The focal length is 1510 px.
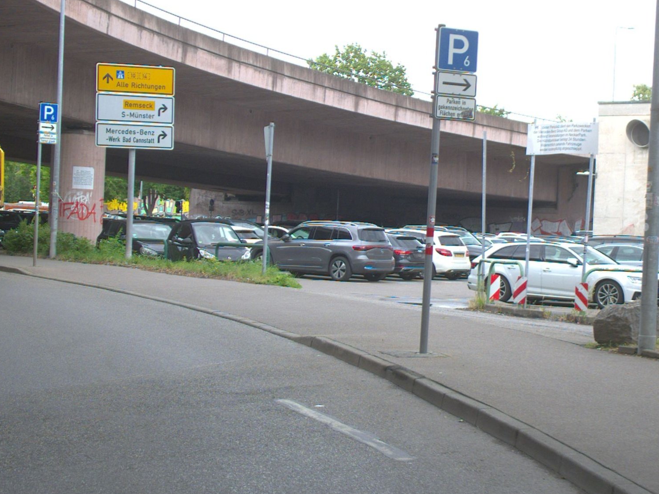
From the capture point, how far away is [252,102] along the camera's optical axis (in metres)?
62.0

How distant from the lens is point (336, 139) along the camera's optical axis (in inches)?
2698

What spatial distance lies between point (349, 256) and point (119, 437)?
3269cm

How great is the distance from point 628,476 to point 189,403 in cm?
517

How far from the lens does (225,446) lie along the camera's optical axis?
403 inches

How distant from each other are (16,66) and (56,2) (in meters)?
6.68

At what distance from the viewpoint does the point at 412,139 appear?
7198 centimetres

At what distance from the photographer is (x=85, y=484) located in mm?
8728

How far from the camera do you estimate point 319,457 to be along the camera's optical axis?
9678mm

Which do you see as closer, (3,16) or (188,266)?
(188,266)

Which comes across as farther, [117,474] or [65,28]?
[65,28]

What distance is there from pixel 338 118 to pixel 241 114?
15.7 ft

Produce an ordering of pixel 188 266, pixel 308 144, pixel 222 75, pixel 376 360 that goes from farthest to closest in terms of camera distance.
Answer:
pixel 308 144, pixel 222 75, pixel 188 266, pixel 376 360

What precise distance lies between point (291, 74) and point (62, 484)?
5068 centimetres

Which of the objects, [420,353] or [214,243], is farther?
[214,243]

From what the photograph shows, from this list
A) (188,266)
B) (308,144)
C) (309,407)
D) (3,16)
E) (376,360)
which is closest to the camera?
(309,407)

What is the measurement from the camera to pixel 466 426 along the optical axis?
11.1 m

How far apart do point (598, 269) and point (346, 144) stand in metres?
36.9

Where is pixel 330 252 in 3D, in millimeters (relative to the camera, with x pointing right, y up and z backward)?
(28, -148, -43492)

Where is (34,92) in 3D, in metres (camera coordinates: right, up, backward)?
(-9.99, 5.21, -51.49)

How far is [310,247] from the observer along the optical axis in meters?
44.0

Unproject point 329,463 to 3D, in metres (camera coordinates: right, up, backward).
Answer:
(0.00, -1.35, -9.53)

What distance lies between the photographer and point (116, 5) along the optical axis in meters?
47.9
